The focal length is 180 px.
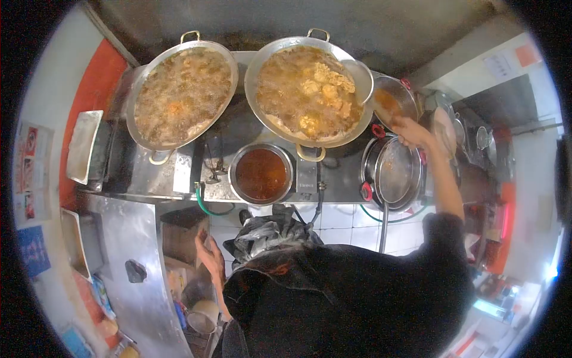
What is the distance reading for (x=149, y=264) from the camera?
0.506 metres

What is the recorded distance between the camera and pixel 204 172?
29.88 inches

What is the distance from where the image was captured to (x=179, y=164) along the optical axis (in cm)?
67.2

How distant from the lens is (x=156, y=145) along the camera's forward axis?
50.3 centimetres

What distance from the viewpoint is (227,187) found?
30.13 inches

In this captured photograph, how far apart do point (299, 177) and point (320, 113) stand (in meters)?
0.273

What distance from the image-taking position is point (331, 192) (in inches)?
32.05

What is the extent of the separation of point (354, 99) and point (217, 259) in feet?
2.399

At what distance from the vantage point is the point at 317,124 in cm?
59.9

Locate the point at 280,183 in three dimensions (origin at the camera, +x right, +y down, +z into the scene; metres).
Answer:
(-0.045, 0.014, 0.762)

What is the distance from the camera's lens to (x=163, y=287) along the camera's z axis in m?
0.517

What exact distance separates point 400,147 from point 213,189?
2.982ft

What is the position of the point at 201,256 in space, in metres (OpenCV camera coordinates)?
(-0.269, 0.227, 0.464)

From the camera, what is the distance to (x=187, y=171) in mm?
682

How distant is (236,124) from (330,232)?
1.211 meters

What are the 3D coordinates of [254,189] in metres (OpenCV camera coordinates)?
(-0.155, 0.037, 0.752)
